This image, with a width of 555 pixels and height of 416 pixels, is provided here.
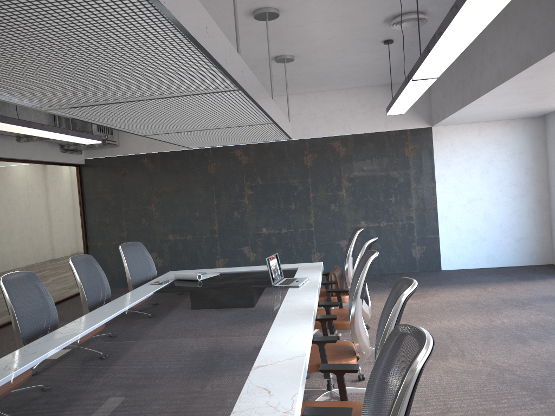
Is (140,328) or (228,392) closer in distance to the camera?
(228,392)

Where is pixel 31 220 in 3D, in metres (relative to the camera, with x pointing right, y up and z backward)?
(-3.95, -0.20, -7.71)

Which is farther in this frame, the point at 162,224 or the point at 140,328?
the point at 162,224

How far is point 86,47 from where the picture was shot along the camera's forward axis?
2.03 m

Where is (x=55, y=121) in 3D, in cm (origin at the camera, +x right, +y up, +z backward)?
(-310, 121, -671)

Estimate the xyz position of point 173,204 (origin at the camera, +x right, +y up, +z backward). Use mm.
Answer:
(-1959, 66, -9072)

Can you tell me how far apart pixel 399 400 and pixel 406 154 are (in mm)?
7603

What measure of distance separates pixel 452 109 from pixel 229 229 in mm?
4378

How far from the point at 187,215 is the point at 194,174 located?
79cm

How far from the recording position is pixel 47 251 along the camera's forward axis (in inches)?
318

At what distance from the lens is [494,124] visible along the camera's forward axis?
8.31m

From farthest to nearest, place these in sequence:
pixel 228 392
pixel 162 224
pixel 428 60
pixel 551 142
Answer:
pixel 162 224
pixel 551 142
pixel 428 60
pixel 228 392

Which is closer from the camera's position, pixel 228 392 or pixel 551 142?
pixel 228 392

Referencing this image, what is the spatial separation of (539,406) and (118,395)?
2.84m

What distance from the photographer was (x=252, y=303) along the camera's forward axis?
3923mm

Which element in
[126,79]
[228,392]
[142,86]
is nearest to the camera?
[228,392]

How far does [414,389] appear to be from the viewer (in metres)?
1.32

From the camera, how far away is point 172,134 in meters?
5.02

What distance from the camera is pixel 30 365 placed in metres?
2.79

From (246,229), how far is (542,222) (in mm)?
5194

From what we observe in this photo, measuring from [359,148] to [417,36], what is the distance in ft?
9.98

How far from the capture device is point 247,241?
8.93m

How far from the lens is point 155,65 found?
7.82 feet
